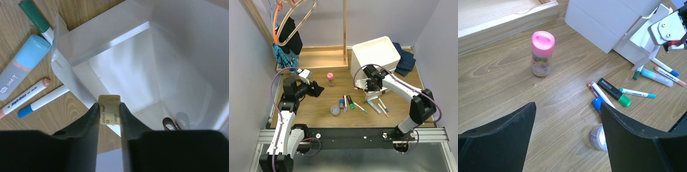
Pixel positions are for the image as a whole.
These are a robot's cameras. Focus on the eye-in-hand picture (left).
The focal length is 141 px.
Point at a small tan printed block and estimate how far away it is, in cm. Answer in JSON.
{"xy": [109, 109], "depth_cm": 13.4}
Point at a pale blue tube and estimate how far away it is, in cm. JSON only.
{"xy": [25, 64], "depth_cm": 16.3}
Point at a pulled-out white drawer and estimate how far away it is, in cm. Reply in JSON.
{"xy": [107, 45], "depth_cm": 11.0}
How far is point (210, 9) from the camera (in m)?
0.06
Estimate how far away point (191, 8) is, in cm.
7.2
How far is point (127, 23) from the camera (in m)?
0.12
